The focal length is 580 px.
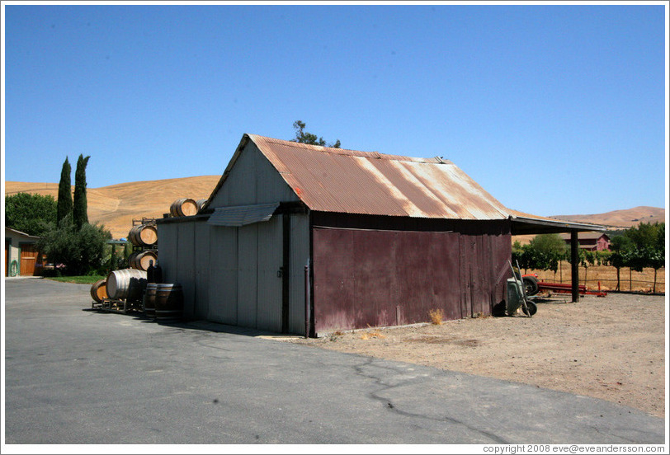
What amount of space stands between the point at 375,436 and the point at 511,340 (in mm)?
8126

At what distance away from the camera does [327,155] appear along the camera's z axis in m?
17.8

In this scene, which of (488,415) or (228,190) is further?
(228,190)

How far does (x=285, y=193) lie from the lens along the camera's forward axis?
14.9 meters

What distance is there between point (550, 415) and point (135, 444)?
472cm

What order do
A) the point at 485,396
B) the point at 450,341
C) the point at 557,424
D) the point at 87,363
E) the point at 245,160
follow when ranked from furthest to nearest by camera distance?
the point at 245,160 > the point at 450,341 > the point at 87,363 > the point at 485,396 > the point at 557,424

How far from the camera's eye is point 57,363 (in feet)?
34.2

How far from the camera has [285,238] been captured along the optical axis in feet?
48.2

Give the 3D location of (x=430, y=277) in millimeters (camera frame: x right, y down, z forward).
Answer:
(2736, 1433, 16766)

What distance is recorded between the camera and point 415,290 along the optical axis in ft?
53.5

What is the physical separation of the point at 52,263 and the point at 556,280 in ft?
118

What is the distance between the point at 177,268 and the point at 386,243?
749cm

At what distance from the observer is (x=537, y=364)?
34.1 feet

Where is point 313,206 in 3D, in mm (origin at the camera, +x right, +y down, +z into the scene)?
(-528, -508, 14094)

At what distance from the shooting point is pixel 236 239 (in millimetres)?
16469

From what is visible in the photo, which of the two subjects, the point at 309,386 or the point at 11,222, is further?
the point at 11,222

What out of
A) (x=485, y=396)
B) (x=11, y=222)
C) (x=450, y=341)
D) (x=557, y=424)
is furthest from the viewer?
(x=11, y=222)

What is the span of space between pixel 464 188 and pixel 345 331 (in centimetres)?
830

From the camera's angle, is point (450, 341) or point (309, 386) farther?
point (450, 341)

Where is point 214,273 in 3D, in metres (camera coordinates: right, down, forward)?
(-3.56, 1.36, 17.31)

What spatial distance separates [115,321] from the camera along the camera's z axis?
17.3 m

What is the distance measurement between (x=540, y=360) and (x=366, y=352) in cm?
333

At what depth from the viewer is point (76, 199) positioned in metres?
45.8
